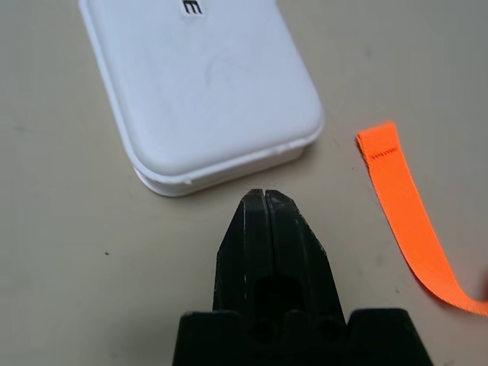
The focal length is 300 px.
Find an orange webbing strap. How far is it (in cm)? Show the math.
Location: (400, 201)
Endpoints: (367, 130), (460, 308)
Size in pixels = sqrt((460 - 367)^2 + (308 - 130)^2) = 201 px
Actual size ≈ 9.8 cm
Distance = focal length * actual size / size in pixels = 300 * 9.8 / 201 = 14.6 cm
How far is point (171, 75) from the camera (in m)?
0.125
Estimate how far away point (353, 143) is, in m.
0.158
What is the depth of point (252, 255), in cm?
8.0
